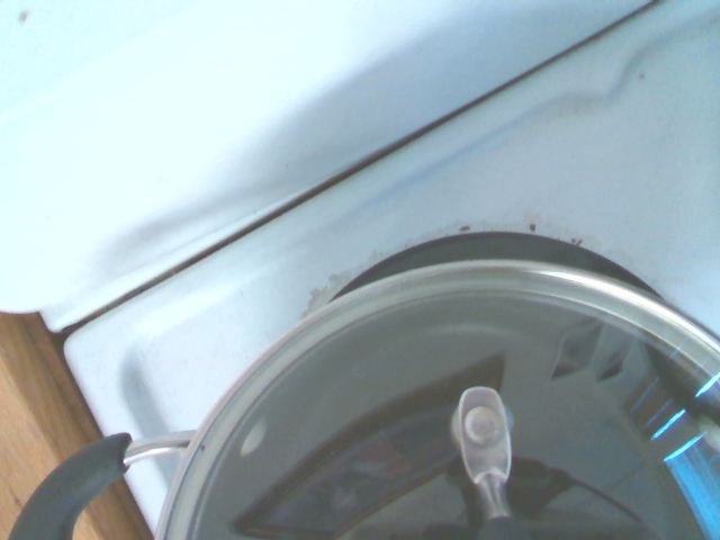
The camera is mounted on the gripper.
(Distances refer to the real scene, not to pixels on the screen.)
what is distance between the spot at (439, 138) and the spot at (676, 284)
~11.9 cm

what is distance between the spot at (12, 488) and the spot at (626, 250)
~26.8 cm

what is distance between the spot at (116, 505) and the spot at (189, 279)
~9.6 cm

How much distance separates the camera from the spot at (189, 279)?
~29.1 cm

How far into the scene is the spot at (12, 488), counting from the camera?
~26.8 cm

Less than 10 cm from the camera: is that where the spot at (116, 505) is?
Nope

